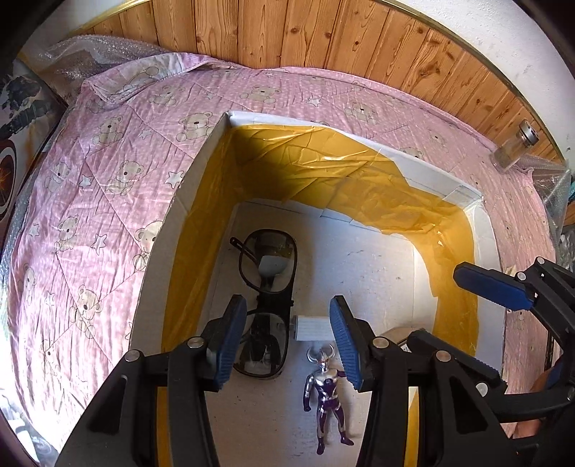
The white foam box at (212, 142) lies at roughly 12.3 centimeters from the camera.
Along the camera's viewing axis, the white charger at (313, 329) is 17.3 centimeters out.
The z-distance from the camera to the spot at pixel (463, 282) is 10.5 centimeters.
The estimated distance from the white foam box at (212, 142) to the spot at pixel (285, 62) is 39.6 centimeters.
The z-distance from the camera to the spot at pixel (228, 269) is 20.3 centimeters.
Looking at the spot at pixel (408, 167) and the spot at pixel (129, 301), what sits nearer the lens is the spot at pixel (408, 167).
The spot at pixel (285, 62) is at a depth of 35.2 centimeters.
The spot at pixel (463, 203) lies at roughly 15.2 centimeters from the camera.
